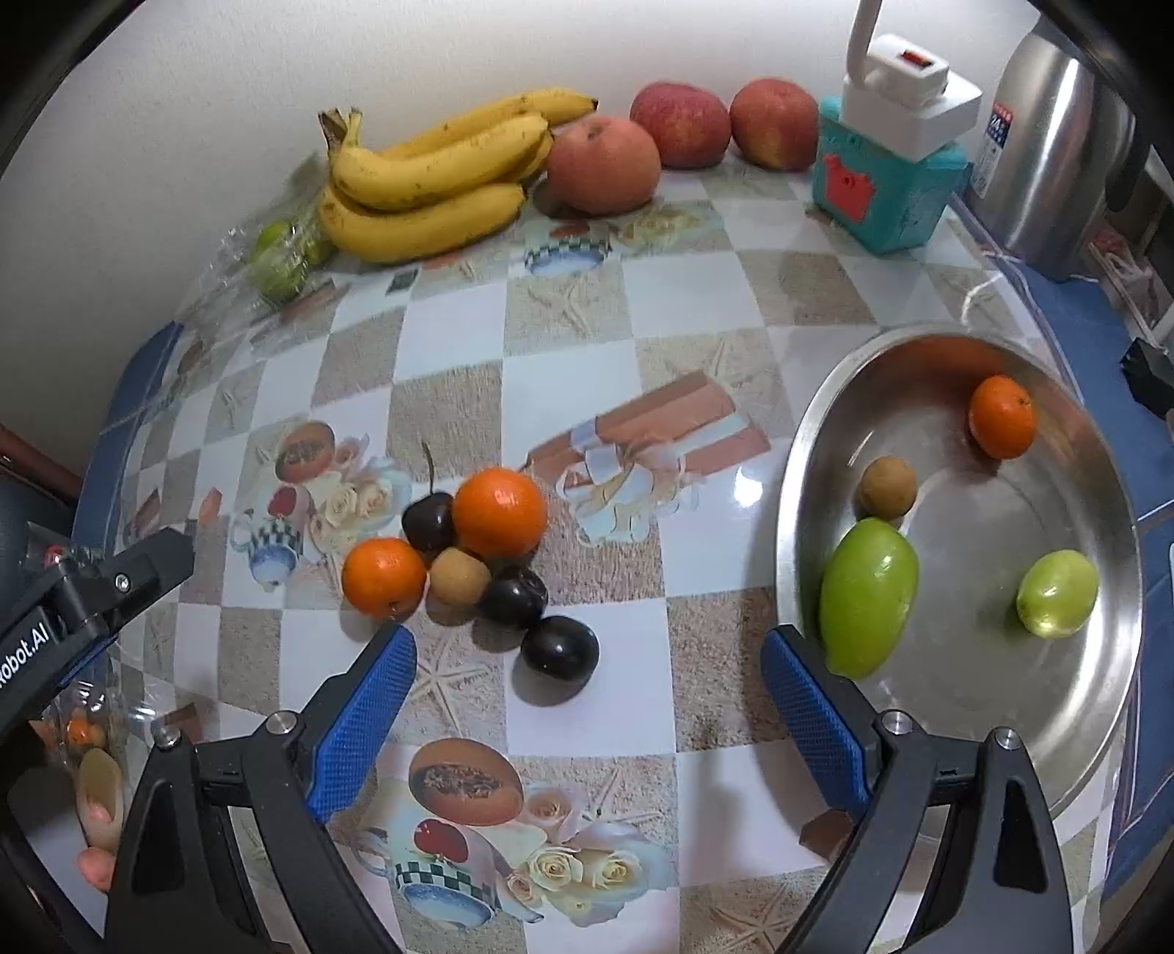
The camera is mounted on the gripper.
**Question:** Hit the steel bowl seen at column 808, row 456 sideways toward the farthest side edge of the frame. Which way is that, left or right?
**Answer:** Left

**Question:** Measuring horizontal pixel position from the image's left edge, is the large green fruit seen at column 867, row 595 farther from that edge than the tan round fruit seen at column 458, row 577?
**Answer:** Yes

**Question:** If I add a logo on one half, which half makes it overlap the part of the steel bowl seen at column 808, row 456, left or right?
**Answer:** Right

